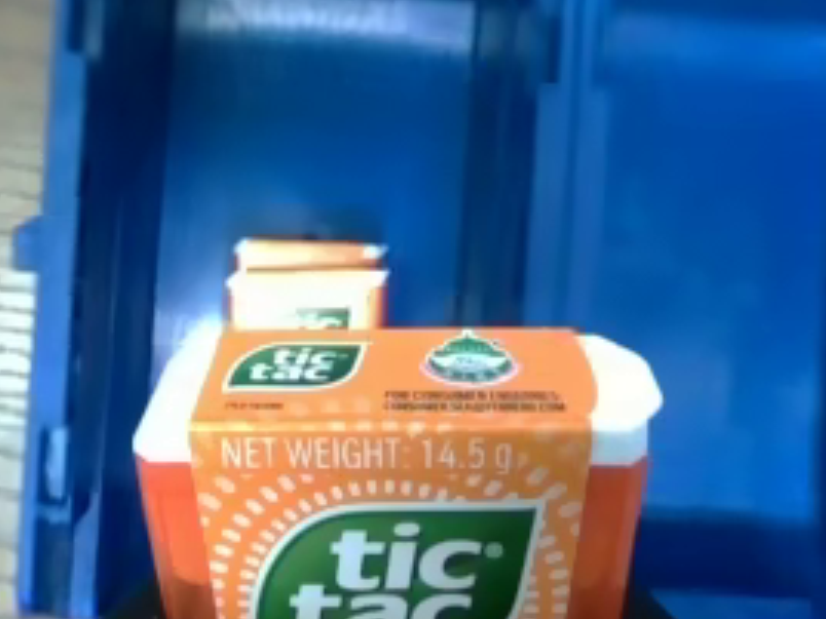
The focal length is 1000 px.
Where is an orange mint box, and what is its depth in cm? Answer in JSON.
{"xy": [399, 469], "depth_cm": 7.0}
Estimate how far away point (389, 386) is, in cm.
7.3
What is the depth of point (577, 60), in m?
0.189
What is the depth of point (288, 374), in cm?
7.4
